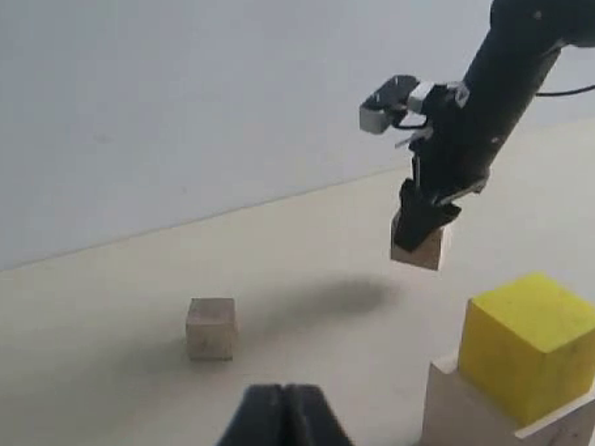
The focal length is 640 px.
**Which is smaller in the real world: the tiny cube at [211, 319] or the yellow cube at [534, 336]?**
the tiny cube

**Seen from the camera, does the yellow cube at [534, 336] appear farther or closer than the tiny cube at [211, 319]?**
closer

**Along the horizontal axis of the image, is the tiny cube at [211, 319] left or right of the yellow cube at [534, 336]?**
left

